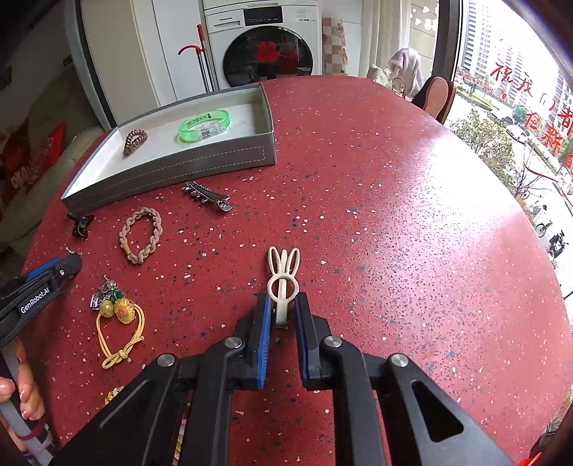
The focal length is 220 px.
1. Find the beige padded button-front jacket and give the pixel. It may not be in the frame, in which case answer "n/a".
n/a
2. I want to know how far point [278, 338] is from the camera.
The camera is 12.0 cm from point [278, 338].
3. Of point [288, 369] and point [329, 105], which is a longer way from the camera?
Point [329, 105] lies farther out.
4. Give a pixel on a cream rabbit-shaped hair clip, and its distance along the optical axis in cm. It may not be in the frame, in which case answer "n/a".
[283, 278], 13.7 cm
